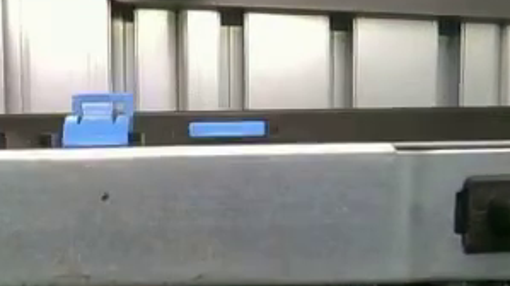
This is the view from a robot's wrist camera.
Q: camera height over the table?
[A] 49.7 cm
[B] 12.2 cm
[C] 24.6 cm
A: C
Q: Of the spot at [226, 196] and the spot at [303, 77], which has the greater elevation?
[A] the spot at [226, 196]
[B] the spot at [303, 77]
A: A
